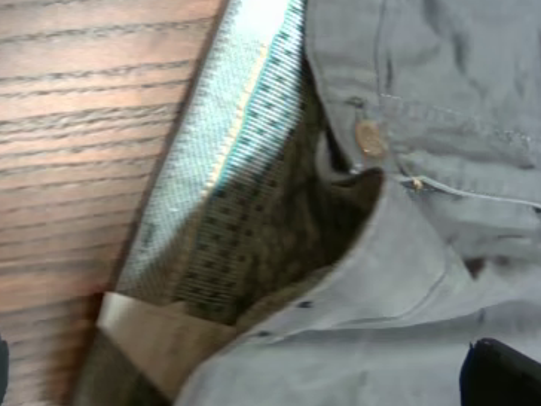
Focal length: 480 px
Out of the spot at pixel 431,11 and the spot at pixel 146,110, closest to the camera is the spot at pixel 146,110.
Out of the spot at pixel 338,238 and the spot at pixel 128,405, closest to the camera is the spot at pixel 128,405.
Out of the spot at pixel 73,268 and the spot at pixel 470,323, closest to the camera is the spot at pixel 73,268.
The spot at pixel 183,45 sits 151 millimeters from the camera.
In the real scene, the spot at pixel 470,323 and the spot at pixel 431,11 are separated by 152 millimeters, point to point.
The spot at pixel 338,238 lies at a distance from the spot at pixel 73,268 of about 95 millimeters.
